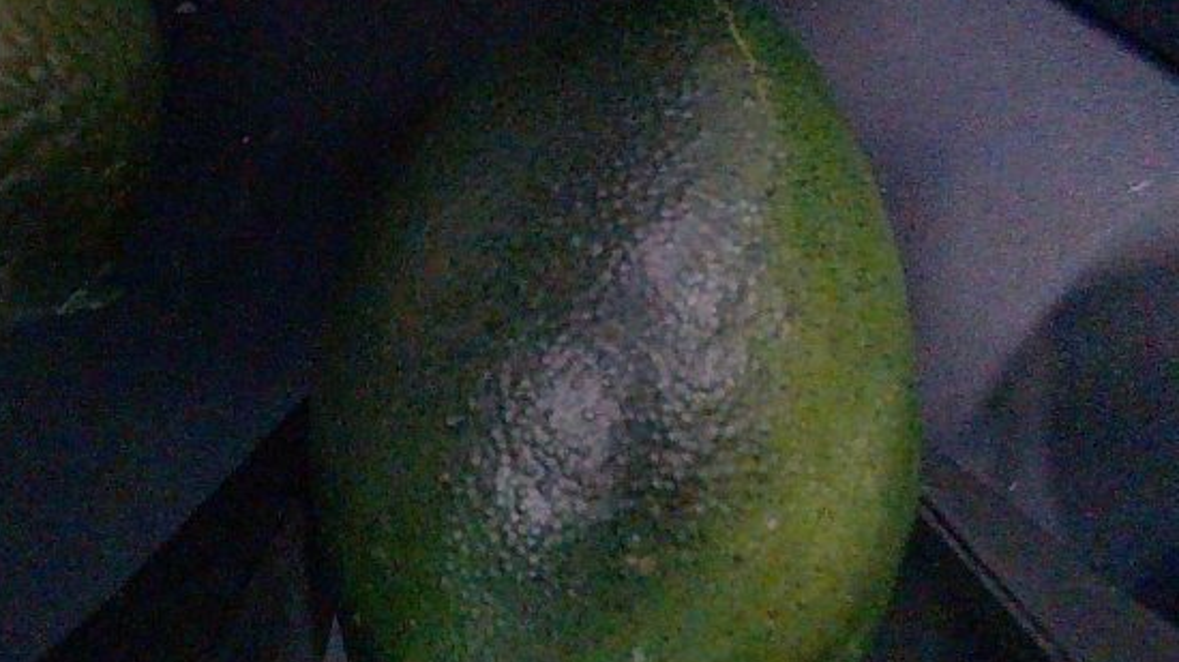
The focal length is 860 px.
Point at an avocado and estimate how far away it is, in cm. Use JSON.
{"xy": [620, 371], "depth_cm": 6.3}
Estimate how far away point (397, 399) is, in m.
0.068
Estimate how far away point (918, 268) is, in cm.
10.7
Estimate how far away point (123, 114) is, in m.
0.100
